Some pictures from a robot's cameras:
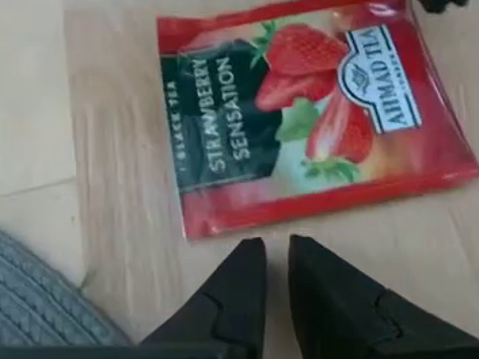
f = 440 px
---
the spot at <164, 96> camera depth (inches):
5.0
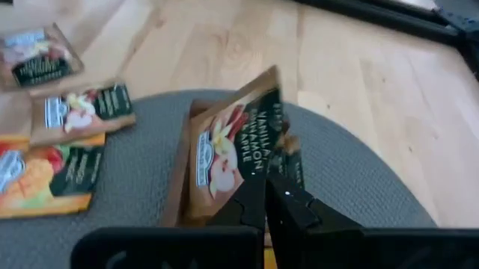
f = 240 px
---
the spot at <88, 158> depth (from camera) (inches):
7.3
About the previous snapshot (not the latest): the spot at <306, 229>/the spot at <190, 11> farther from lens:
spot at <190, 11>
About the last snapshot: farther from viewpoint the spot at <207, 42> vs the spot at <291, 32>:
spot at <291, 32>
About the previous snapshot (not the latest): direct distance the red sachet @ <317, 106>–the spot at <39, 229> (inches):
3.3
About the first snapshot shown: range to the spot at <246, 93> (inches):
4.9
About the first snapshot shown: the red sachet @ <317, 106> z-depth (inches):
4.8
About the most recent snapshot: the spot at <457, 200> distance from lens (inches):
9.5
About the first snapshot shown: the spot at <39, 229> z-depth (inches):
4.7
